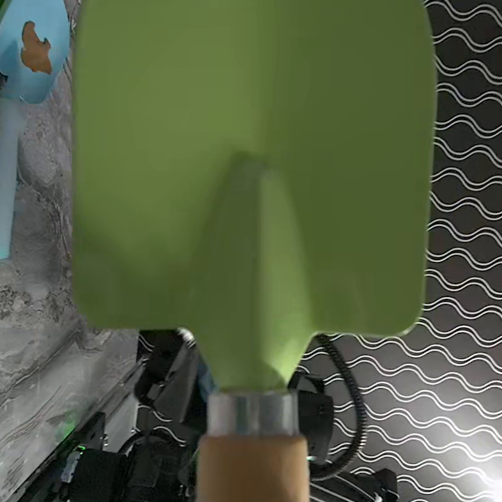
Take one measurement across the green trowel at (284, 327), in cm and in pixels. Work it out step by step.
True size ≈ 6.7 cm
Endpoints: (101, 327), (409, 327)
Apparent size = 409 − 101 = 308 px
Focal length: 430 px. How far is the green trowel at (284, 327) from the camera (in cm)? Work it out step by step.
Distance = focal length × true size ÷ apparent size = 430 × 6.7 ÷ 308 = 9.4 cm
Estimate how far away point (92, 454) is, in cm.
52.9
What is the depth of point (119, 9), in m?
0.089
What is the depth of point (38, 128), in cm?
35.5
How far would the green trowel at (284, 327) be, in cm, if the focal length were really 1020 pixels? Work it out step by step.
Distance = focal length × true size ÷ apparent size = 1020 × 6.7 ÷ 308 = 22.2 cm
